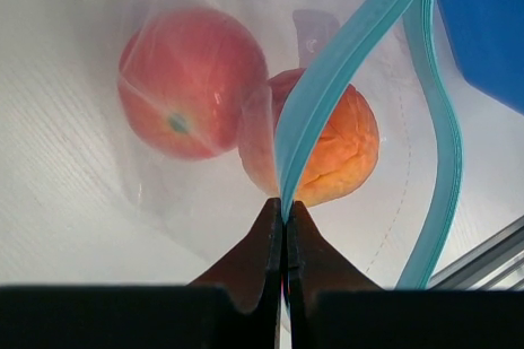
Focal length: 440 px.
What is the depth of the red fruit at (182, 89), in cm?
22.9
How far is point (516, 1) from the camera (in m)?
0.231
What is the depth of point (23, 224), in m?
0.283
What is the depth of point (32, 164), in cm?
27.3
